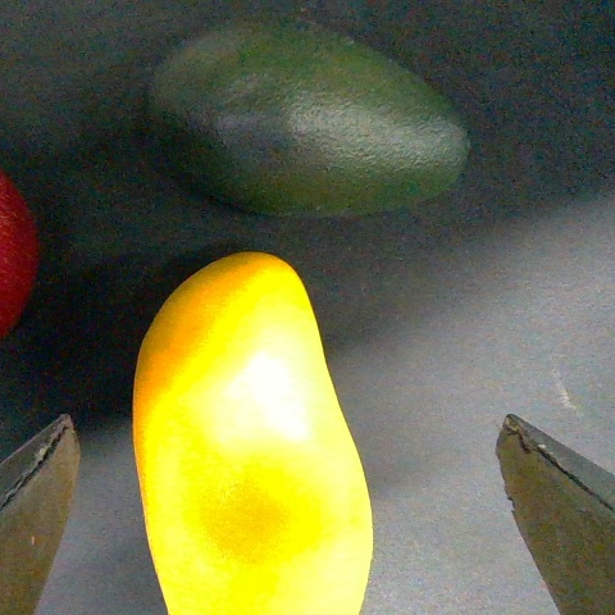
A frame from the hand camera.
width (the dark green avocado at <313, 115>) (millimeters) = 52
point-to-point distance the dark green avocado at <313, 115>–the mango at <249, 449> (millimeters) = 88
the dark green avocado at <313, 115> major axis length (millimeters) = 93
